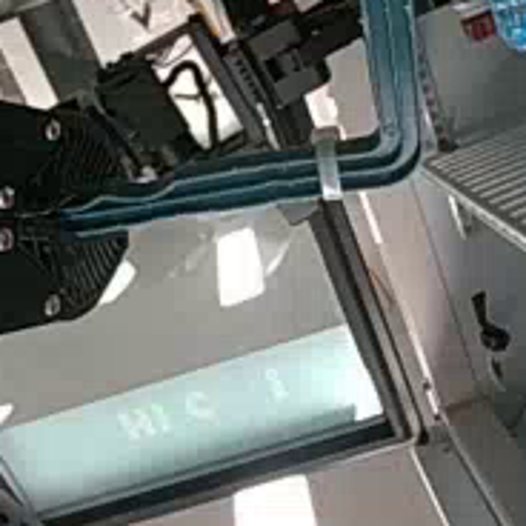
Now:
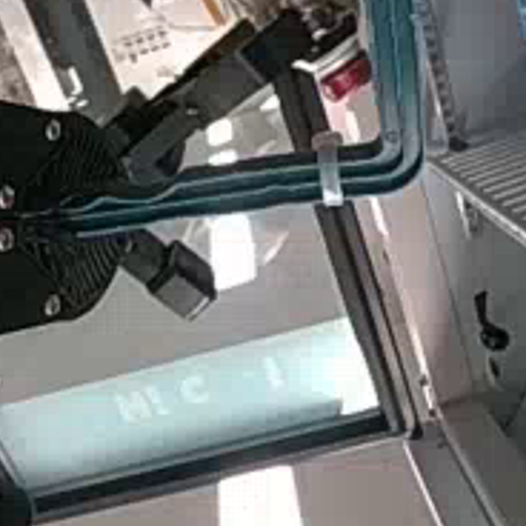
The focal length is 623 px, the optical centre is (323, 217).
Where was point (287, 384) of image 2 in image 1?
[290, 395]
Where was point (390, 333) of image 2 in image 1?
[390, 338]
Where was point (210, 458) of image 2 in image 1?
[219, 472]
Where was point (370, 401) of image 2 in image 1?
[374, 408]
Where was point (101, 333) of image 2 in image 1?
[104, 351]
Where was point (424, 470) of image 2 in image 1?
[432, 475]
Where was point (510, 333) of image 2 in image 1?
[510, 333]
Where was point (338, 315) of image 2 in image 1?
[338, 323]
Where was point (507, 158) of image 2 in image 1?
[494, 157]
